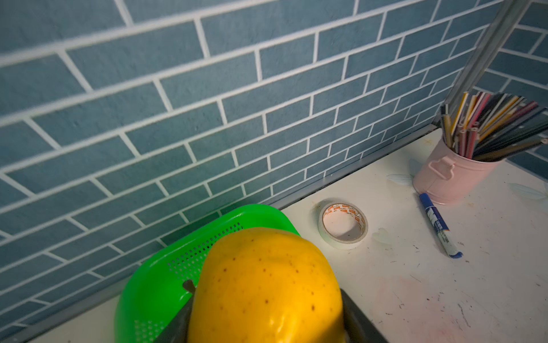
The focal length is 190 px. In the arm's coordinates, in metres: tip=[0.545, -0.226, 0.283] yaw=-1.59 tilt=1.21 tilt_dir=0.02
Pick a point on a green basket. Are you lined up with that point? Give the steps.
Green basket: pixel (155, 295)
Where the gripper would land if it went straight down: (265, 298)
Offset right in the picture ~ -0.190 m
Offset up in the picture ~ 0.062 m
Picture right, in the arm's axes = (cos(yaw), sin(yaw)) = (cos(-1.59), sin(-1.59)) = (-0.019, -1.000)
Picture up, in the arm's axes = (-sin(yaw), cos(yaw)) = (1.000, -0.019)
Move = offset right * picture right + offset up * picture up = -0.190 * (-0.019, -1.000) + 0.062 * (1.000, -0.019) = (0.066, 0.189) m
Target = tip + move = (0.545, -0.226) + (0.066, 0.189) = (0.611, -0.037) m
Distance to move = sqrt(0.066**2 + 0.189**2) = 0.200 m
Lined up (within 0.02 m)? 0.200 >= 0.02, so no
